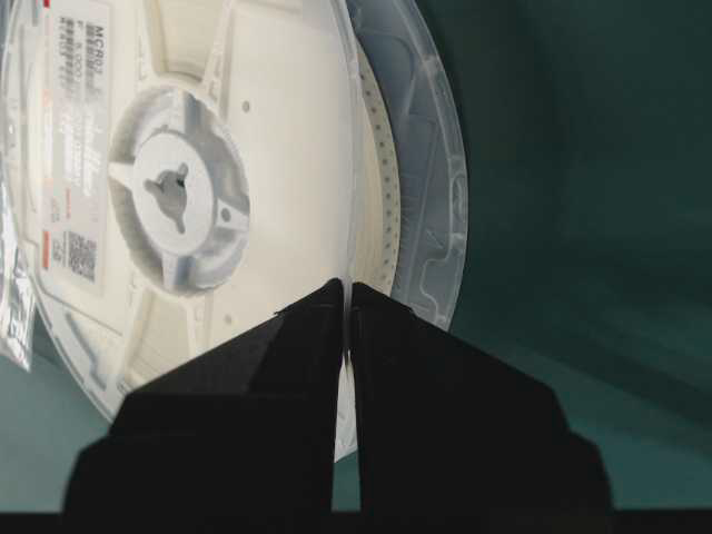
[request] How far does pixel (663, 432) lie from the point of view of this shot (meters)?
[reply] about 0.136 m
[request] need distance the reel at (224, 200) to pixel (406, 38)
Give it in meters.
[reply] about 0.064 m
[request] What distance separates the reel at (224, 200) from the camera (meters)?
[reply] about 0.193 m
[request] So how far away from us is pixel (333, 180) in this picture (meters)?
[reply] about 0.177 m
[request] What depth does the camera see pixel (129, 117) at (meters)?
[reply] about 0.203 m
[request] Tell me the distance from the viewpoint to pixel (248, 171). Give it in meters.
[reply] about 0.188 m
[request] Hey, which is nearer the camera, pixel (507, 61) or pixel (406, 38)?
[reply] pixel (507, 61)
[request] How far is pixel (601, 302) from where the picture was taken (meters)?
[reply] about 0.137 m
